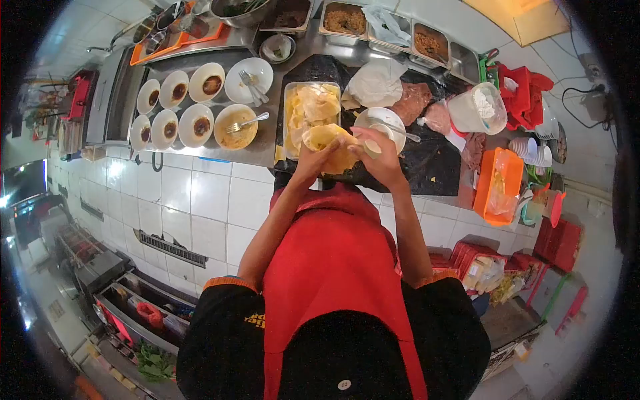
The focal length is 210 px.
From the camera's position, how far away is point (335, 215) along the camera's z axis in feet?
1.60

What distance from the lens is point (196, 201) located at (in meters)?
1.60

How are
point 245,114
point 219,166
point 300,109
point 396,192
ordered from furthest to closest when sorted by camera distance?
point 219,166 → point 245,114 → point 300,109 → point 396,192

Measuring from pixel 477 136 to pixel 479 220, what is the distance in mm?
1524

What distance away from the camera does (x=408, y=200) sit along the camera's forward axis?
427 mm

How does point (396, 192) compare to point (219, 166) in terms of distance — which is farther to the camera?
point (219, 166)

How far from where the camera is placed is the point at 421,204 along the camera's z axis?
1591mm

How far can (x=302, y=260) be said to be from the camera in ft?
1.16

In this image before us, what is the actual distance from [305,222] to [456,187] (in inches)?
24.28

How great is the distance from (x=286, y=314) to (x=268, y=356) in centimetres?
6.2

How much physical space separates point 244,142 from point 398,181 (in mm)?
481

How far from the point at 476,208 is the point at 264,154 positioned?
83.0 cm

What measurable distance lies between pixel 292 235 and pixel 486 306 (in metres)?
2.70

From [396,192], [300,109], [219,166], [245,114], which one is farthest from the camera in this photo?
[219,166]

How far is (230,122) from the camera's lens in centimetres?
61.7

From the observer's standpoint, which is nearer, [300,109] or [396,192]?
[396,192]

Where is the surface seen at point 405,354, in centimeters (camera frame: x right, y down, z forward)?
(10.2, 17.4, 16.9)

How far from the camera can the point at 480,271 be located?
4.322 ft

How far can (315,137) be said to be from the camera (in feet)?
1.40

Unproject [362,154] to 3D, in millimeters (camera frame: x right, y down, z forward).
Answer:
(98, -100, 422)

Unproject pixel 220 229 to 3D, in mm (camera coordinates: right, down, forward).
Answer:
(-832, 244, 1651)

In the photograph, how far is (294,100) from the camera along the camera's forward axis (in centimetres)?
55.9

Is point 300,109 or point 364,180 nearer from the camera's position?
point 300,109
